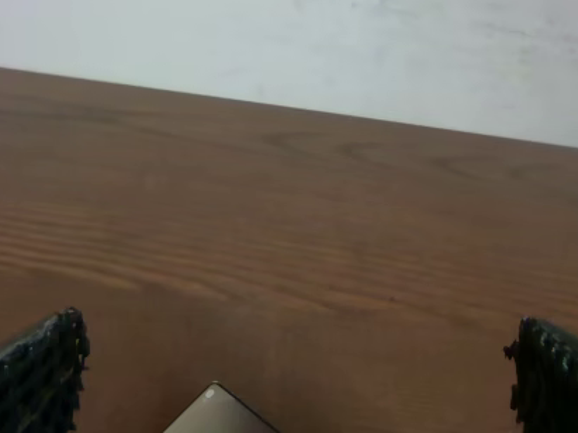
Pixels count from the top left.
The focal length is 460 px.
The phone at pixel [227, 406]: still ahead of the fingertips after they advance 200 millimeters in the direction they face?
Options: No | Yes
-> No
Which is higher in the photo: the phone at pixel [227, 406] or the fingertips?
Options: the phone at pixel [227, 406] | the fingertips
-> the fingertips
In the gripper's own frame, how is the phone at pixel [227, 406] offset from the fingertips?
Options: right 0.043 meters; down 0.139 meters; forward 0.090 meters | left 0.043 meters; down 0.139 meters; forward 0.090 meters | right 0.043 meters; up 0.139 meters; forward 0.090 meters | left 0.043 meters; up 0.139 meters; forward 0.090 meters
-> left 0.043 meters; down 0.139 meters; forward 0.090 meters
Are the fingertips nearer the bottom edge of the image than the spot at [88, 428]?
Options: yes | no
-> no
